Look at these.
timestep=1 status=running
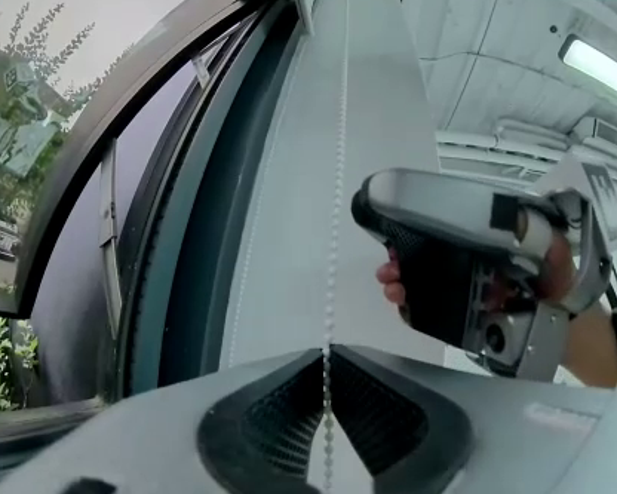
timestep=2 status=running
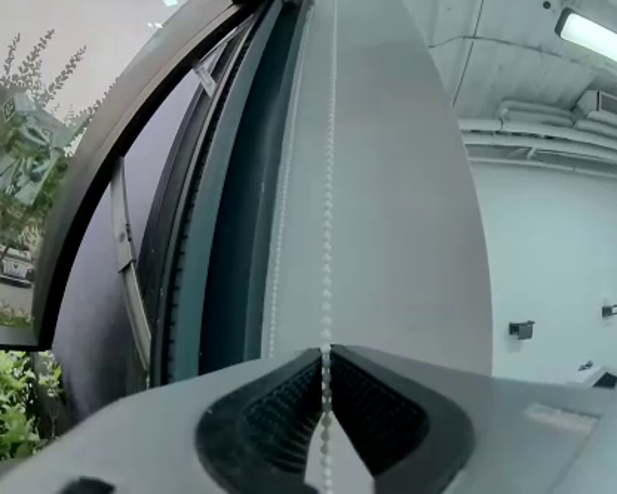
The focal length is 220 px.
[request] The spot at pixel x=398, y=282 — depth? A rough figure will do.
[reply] 0.20 metres
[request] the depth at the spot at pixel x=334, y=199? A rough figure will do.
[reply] 0.24 metres
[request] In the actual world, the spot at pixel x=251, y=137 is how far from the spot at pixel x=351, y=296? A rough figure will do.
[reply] 0.21 metres
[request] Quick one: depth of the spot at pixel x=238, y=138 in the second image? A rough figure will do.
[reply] 0.25 metres
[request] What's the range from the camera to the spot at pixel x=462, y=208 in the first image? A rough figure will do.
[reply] 0.09 metres
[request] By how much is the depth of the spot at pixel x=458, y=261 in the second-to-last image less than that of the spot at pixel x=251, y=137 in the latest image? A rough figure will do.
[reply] 0.11 metres
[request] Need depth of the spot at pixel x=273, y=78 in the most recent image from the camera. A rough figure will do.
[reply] 0.27 metres
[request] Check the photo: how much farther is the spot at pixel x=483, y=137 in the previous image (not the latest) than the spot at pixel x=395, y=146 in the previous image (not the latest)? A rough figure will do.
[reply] 1.04 metres
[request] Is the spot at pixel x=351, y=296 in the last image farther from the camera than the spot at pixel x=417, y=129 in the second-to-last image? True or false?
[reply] False
